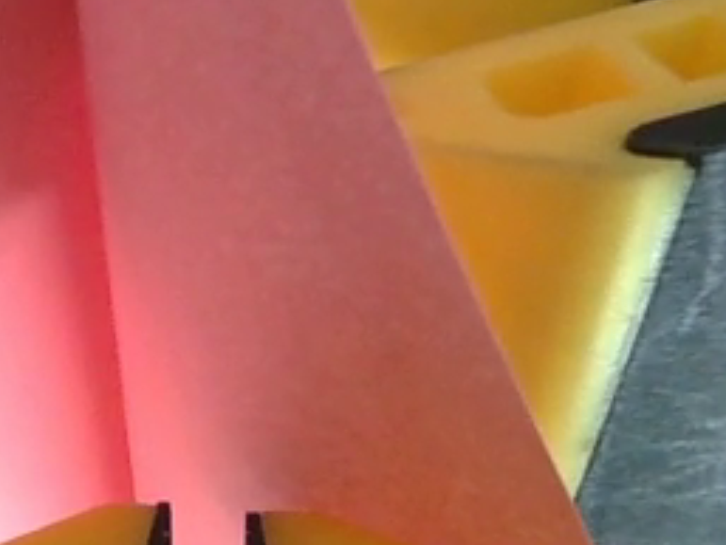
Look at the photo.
Prompt: How far off is the spot at (490, 283) from whoever took this picture?
Response: Around 8.6 centimeters.

Prompt: How far off is the spot at (416, 441) from whoever took this picture?
Response: Around 8.3 centimeters.

Prompt: How far off is the spot at (600, 368) from whoever took this picture?
Response: Around 8.5 centimeters.

Prompt: How far off is the spot at (507, 162) from whoever took this picture?
Response: Around 8.1 centimeters.

Prompt: How far off is the spot at (622, 32) from whoever took this picture?
Response: Around 9.5 centimeters.

Prompt: How far off is the spot at (509, 481) from whoever took this picture?
Response: Around 7.9 centimeters.

Prompt: Checking: how far is the spot at (416, 441) from the spot at (507, 162)?
Response: Around 2.1 centimeters.

